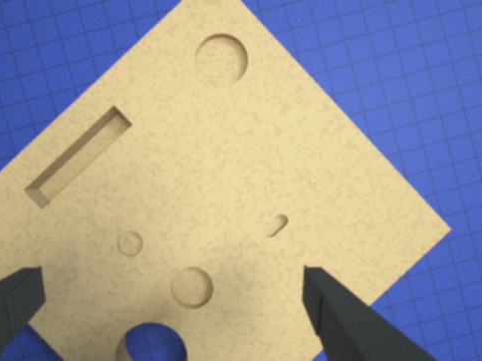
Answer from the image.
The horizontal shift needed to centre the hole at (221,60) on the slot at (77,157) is 3 inches.
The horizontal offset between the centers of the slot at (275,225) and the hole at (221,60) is 4 inches.
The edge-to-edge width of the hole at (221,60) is 1 inch.
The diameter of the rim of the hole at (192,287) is 1 inch.
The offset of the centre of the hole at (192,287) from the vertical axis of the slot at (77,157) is 4 inches.
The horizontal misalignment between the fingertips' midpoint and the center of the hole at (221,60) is 4 inches.
